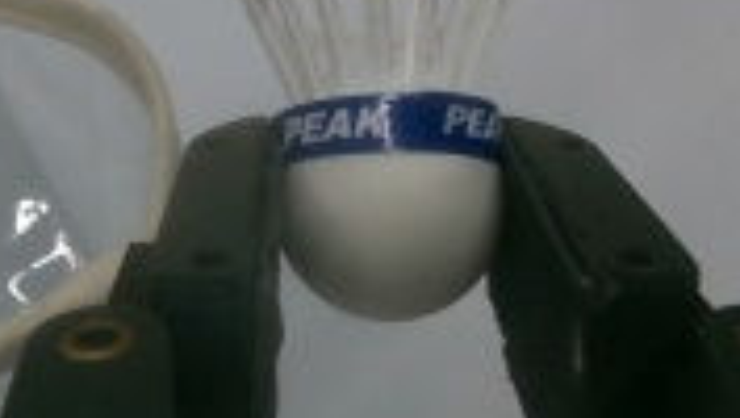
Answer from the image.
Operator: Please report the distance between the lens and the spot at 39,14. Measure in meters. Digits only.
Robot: 0.162
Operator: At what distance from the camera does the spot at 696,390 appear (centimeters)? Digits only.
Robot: 7.5
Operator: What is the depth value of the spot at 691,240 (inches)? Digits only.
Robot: 14.9
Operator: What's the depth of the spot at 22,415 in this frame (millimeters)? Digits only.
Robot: 62
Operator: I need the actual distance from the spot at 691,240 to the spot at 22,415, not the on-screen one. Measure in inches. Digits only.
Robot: 13.9
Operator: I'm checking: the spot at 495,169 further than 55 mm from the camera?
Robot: yes
